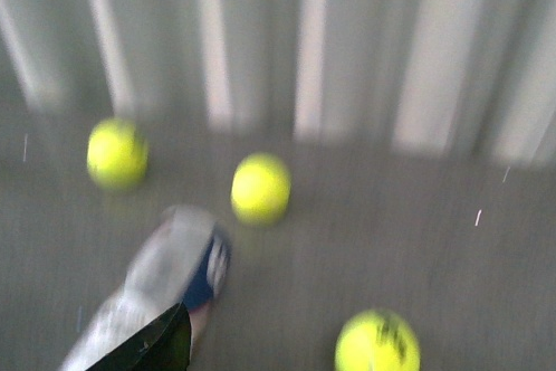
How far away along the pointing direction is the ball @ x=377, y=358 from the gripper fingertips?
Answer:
I'd say 157 mm.
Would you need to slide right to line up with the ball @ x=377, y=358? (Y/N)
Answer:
Y
